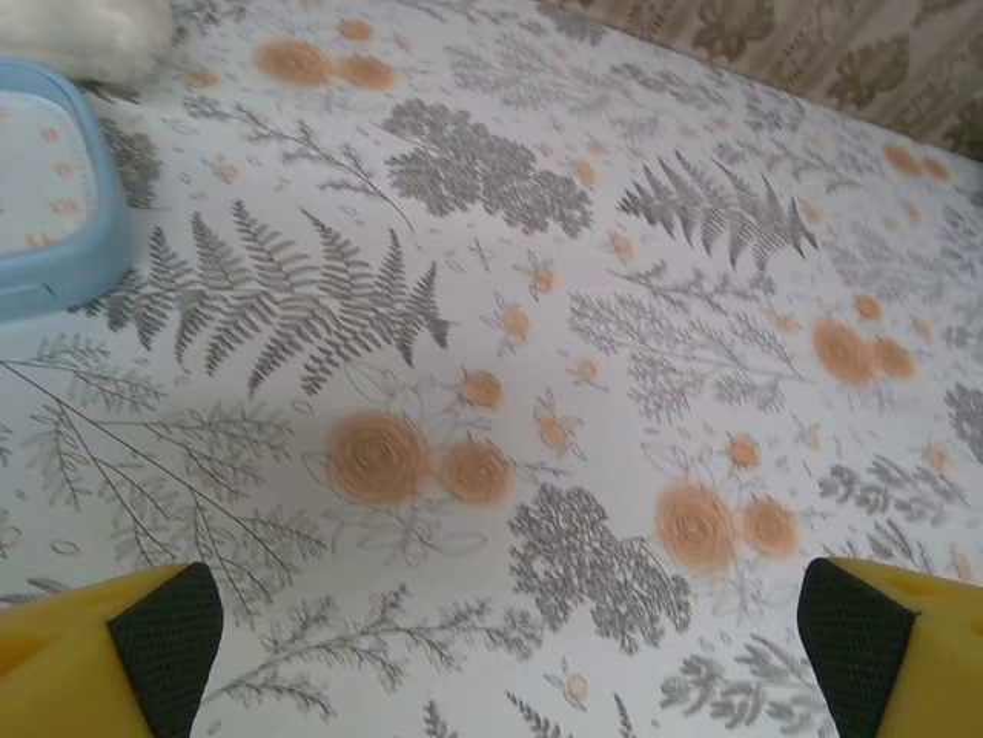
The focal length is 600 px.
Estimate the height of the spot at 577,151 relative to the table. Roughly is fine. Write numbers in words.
Zero inches

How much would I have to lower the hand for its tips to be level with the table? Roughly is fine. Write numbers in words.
Five inches

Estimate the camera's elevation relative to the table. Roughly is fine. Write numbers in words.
Nine inches

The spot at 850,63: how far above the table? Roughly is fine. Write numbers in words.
One inch

